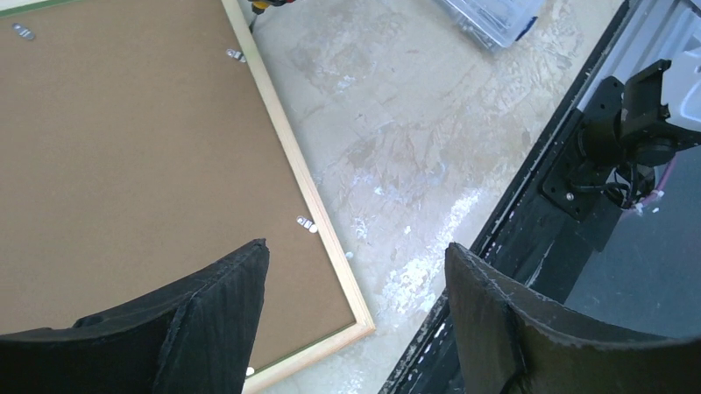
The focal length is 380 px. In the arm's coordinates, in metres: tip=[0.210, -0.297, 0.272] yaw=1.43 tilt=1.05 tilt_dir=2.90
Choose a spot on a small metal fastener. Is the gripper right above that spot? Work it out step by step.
Small metal fastener: at (24, 32)
Going straight down, the gripper lands at: (325, 256)
Offset right in the image ≈ -0.295 m
Offset up in the image ≈ 0.210 m
Image right, in the arm's axes = (cos(yaw), sin(yaw)) = (cos(1.43), sin(1.43)) = (0.140, 0.990)
Image up, in the arm's axes = (-sin(yaw), cos(yaw)) = (-0.990, 0.140)
Move = offset right × image right + offset up × image up = -0.295 × (0.140, 0.990) + 0.210 × (-0.990, 0.140) = (-0.249, -0.263) m
New position = tip + move = (0.210, -0.297) + (-0.249, -0.263) = (-0.039, -0.560) m
Distance to move = √((-0.249)² + (-0.263)²) = 0.362 m
Lined up (within 0.02 m)? 0.362 ≥ 0.02, so no
